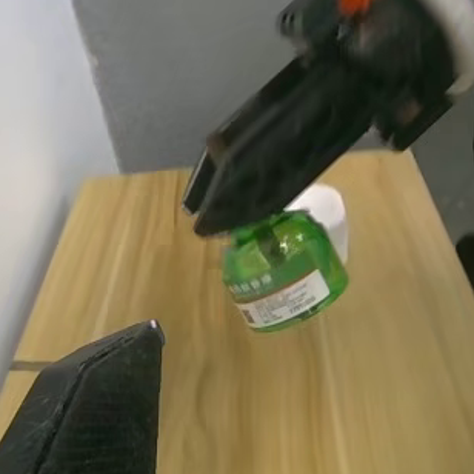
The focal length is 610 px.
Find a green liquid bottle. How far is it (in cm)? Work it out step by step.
Pixel: (282, 273)
Opposite edges: (233, 295), (331, 244)
Size in pixels = √((331 - 233)² + (295 - 244)²) = 110 px
Actual size ≈ 4.1 cm
Depth = focal length × actual size / size in pixels = 610 × 4.1 / 110 = 22.7 cm
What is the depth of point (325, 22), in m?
0.196
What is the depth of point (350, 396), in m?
0.338
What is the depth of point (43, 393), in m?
0.078
